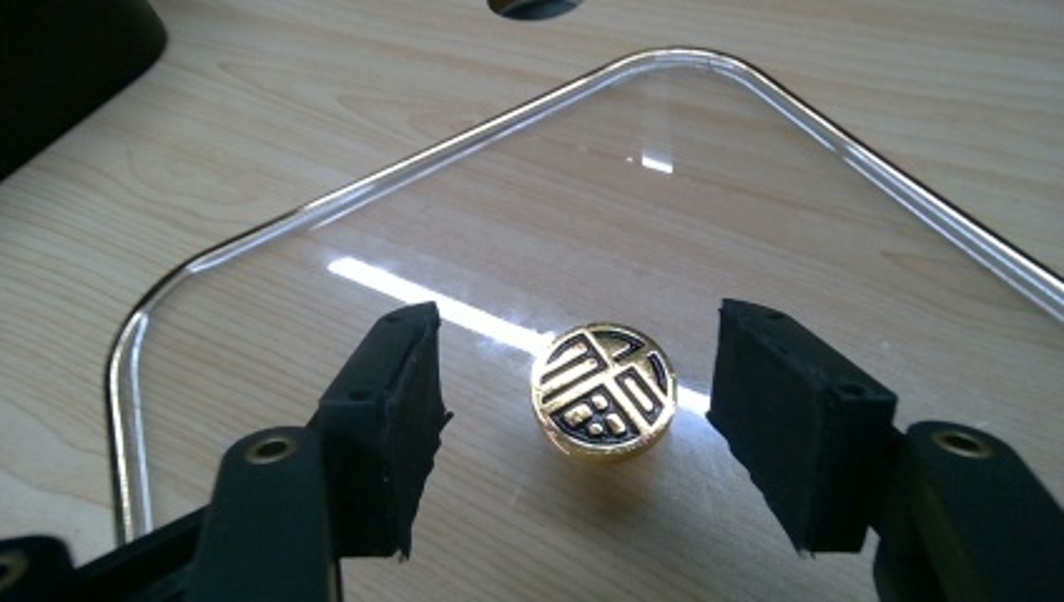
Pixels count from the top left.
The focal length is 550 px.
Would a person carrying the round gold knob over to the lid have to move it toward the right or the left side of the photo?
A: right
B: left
B
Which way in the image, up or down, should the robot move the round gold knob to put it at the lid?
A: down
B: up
B
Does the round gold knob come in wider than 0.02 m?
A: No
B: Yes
B
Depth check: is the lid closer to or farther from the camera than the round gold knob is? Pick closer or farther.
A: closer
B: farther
B
